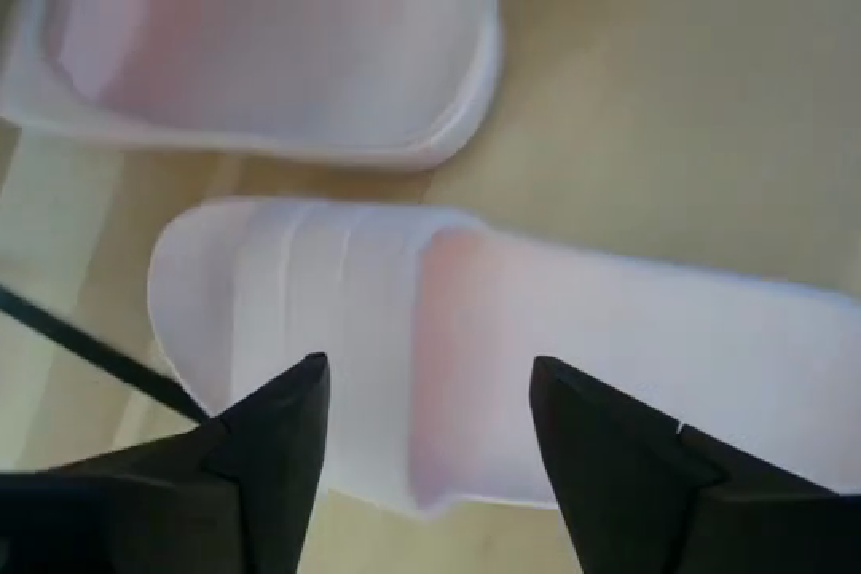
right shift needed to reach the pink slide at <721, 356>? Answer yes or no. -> Yes.
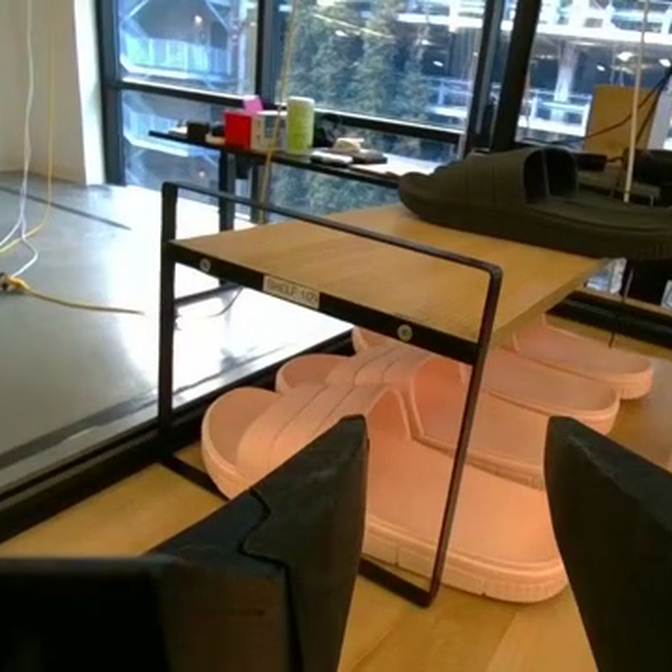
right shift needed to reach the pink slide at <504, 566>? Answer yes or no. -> Yes.
